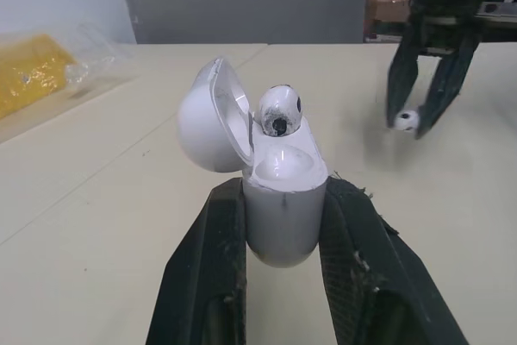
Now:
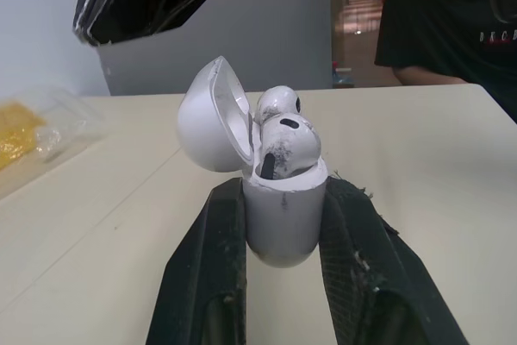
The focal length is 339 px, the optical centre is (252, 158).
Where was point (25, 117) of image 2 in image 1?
[56, 49]
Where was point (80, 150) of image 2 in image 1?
[107, 86]
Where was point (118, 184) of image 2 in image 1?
[145, 117]
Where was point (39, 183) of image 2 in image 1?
[68, 112]
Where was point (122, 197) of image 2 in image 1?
[149, 128]
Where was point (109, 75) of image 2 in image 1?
[136, 19]
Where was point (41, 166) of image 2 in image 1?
[70, 97]
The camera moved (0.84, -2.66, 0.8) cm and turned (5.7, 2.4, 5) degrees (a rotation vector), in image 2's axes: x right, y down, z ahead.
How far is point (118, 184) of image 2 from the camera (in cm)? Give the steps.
Match in image 1: (145, 117)
Lens distortion: small
Without the rotation = (145, 117) rotated by (-5.7, -2.4, -5) degrees = (128, 161)
Disparity in y = 161 - 184 = -23 px
Pixels from centre = 161 - 158 = 3 px
Depth = (focal length × move down - pixels from centre × move ahead) / disparity = (339 × (-2.66) - 3 × 0.8) / (-23) = (-901.74 - 2.4) / (-23) = -904.14 / (-23) = 39.3 cm
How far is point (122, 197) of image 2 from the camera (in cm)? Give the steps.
Match in image 1: (149, 128)
Lens distortion: small
Without the rotation = (149, 128) rotated by (-5.7, -2.4, -5) degrees = (133, 171)
Disparity in y = 171 - 197 = -26 px
Pixels from centre = 171 - 158 = 13 px
Depth = (focal length × move down - pixels from centre × move ahead) / disparity = (339 × (-2.66) - 13 × 0.8) / (-26) = (-901.74 - 10.4) / (-26) = -912.14 / (-26) = 35.1 cm
